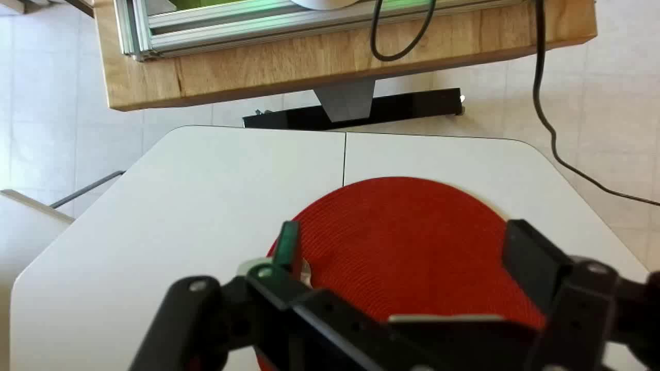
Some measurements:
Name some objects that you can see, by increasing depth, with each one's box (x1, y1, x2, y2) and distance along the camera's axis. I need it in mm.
1. red round placemat: [293, 177, 543, 328]; 475 mm
2. wooden workbench: [95, 0, 597, 111]; 481 mm
3. aluminum frame: [115, 0, 525, 61]; 495 mm
4. white chair: [0, 172, 124, 371]; 794 mm

